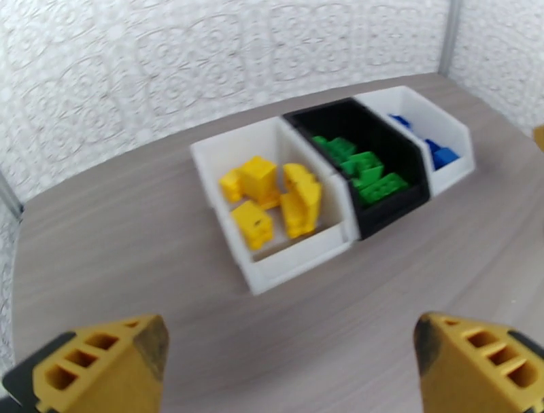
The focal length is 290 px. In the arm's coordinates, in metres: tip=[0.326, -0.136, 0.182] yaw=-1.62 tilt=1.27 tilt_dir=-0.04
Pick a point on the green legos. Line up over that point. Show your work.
Green legos: at (370, 176)
Where the gripper would land: (288, 388)
Gap right in the image ≈ 0.103 m
Gap up in the image ≈ 0.229 m
Image right, in the arm's axes = (cos(yaw), sin(yaw)) = (cos(-1.62), sin(-1.62)) = (-0.049, -0.999)
Image up, in the arm's axes = (-sin(yaw), cos(yaw)) = (0.999, -0.049)
Move = gap right × image right + gap up × image up = 0.103 × (-0.049, -0.999) + 0.229 × (0.999, -0.049) = (0.224, -0.114) m
Target = tip + move = (0.326, -0.136) + (0.224, -0.114) = (0.550, -0.250) m
Length of the move = √(0.224² + (-0.114)²) = 0.251 m
Already lined up (within 0.02 m)? 0.251 ≥ 0.02, so no
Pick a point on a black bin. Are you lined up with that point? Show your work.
Black bin: at (394, 214)
Where the gripper would land: (288, 388)
Gap right in the image ≈ 0.120 m
Gap up in the image ≈ 0.171 m
Image right, in the arm's axes = (cos(yaw), sin(yaw)) = (cos(-1.62), sin(-1.62)) = (-0.049, -0.999)
Image up, in the arm's axes = (-sin(yaw), cos(yaw)) = (0.999, -0.049)
Move = gap right × image right + gap up × image up = 0.120 × (-0.049, -0.999) + 0.171 × (0.999, -0.049) = (0.165, -0.128) m
Target = tip + move = (0.326, -0.136) + (0.165, -0.128) = (0.491, -0.264) m
Length of the move = √(0.165² + (-0.128)²) = 0.209 m
Lined up (within 0.02 m)? 0.209 ≥ 0.02, so no
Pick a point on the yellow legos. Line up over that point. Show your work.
Yellow legos: at (258, 180)
Where the gripper would land: (288, 388)
Gap right in the image ≈ -0.031 m
Gap up in the image ≈ 0.210 m
Image right, in the arm's axes = (cos(yaw), sin(yaw)) = (cos(-1.62), sin(-1.62)) = (-0.049, -0.999)
Image up, in the arm's axes = (-sin(yaw), cos(yaw)) = (0.999, -0.049)
Move = gap right × image right + gap up × image up = -0.031 × (-0.049, -0.999) + 0.210 × (0.999, -0.049) = (0.211, 0.021) m
Target = tip + move = (0.326, -0.136) + (0.211, 0.021) = (0.537, -0.115) m
Length of the move = √(0.211² + 0.021²) = 0.212 m
Already lined up (within 0.02 m)? 0.212 ≥ 0.02, so no
